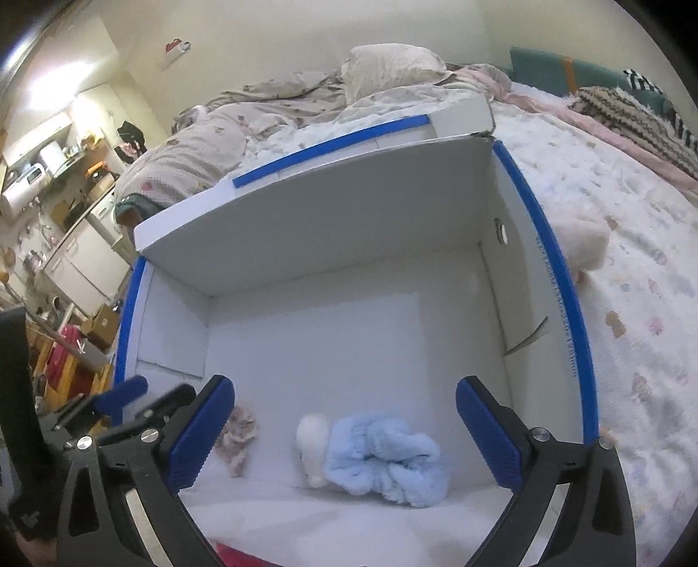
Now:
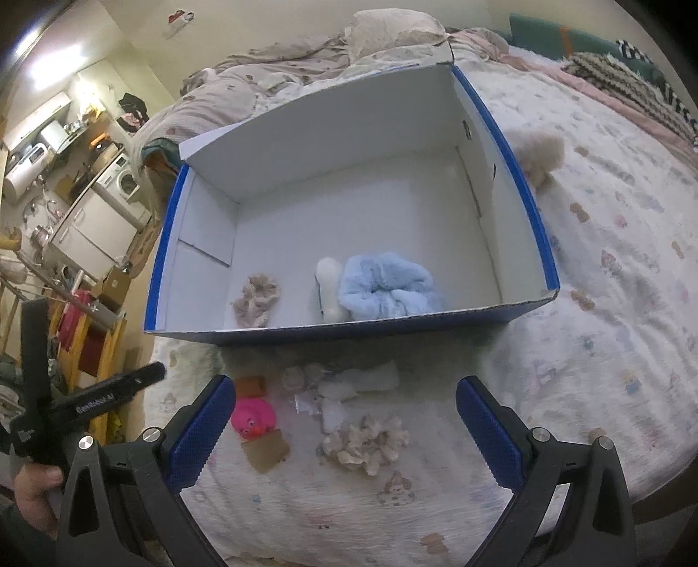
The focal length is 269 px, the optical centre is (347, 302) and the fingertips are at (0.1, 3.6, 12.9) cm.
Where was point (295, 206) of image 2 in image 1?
[275, 317]
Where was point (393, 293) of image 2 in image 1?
[391, 470]
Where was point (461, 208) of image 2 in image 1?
[482, 334]
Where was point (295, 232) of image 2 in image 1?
[274, 354]
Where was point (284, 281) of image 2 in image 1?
[263, 414]
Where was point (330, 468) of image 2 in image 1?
out of view
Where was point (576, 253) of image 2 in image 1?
[606, 380]
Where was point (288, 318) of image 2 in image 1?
[269, 458]
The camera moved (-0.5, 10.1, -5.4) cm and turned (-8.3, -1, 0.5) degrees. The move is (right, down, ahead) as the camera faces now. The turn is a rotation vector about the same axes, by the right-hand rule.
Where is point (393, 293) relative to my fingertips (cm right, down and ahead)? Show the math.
In image 1: (391, 470)
Lens distortion: too large to triangulate
Estimated depth ≈ 22.9 cm
Right of the camera = (x - centre x) * depth / focal length = (393 - 347) * 22.9 / 269 = 3.9 cm
Down from the camera = (y - centre y) * depth / focal length = (293 - 302) * 22.9 / 269 = -0.8 cm
Offset = (right, down, depth) - fingertips = (3.9, -0.8, 22.9) - (0.1, 3.6, 12.9) = (3.8, -4.4, 10.0) cm
Between the fingers? no
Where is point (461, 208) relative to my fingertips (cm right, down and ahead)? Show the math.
In image 1: (482, 334)
Lens distortion: too large to triangulate
Estimated depth ≈ 25.3 cm
Right of the camera ≈ 12.1 cm
Down from the camera ≈ -9.9 cm
Offset = (right, down, depth) - fingertips = (12.1, -9.9, 25.3) - (0.1, 3.6, 12.9) = (12.0, -13.5, 12.4) cm
Between the fingers? no
